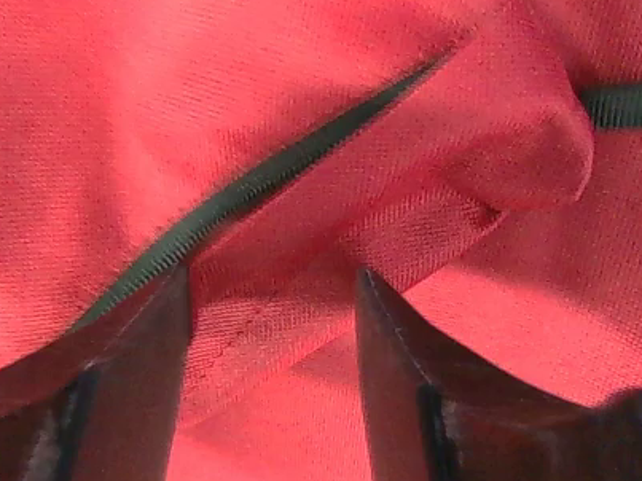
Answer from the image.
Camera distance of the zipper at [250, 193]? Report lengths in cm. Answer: The depth of the zipper at [250, 193] is 14.2 cm.
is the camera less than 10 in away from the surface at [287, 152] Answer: yes
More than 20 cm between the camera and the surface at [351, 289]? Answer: no
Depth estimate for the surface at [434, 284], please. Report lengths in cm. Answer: Along the camera's viewing axis, the surface at [434, 284] is 15.0 cm out.
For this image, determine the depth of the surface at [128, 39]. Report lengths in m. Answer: The estimated depth of the surface at [128, 39] from the camera is 0.128 m.
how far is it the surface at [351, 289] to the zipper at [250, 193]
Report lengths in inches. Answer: The direct distance between the surface at [351, 289] and the zipper at [250, 193] works out to 1.3 in.
